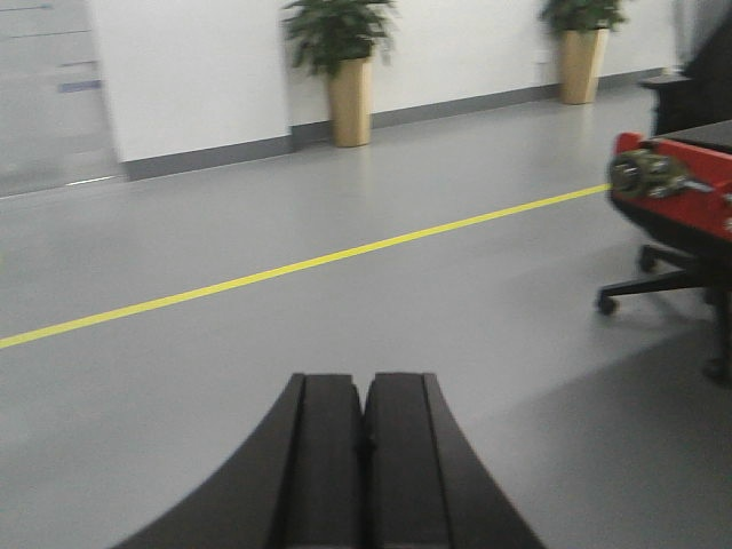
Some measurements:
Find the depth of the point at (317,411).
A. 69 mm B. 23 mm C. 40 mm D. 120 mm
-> D. 120 mm
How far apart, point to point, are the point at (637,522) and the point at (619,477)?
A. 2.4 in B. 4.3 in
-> B. 4.3 in
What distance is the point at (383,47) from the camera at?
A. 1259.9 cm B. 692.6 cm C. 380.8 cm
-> C. 380.8 cm
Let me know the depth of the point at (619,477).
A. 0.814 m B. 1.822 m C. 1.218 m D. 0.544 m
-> C. 1.218 m
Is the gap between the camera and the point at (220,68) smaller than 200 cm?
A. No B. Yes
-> A. No
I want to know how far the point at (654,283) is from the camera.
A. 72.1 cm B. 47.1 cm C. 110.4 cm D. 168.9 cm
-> D. 168.9 cm
